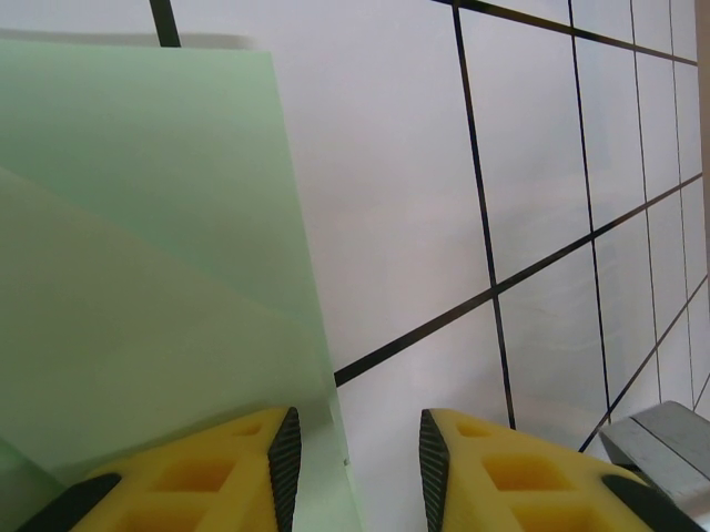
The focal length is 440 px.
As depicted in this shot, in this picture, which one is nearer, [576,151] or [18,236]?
[18,236]

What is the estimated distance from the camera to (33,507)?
68 mm

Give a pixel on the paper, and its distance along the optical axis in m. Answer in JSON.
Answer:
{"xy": [144, 277], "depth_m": 0.079}

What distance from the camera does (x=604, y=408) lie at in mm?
237

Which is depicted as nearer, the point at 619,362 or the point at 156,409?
the point at 156,409

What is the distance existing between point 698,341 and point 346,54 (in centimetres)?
45.1

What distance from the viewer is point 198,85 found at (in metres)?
0.085

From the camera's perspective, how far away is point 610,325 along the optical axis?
9.58 inches

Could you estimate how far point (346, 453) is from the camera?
0.369 feet

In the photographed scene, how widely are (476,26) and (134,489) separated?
16.5 centimetres

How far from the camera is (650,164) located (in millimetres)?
297

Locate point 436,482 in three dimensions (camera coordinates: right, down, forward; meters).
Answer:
(0.015, 0.039, 0.080)

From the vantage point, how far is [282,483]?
0.080m

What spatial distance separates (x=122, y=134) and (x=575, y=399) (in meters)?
0.218

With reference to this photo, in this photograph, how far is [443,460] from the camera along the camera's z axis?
0.074 meters

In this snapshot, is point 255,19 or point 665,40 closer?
point 255,19

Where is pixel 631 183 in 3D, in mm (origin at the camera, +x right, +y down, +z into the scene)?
(173, -53, 269)

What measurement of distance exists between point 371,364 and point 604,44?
232mm
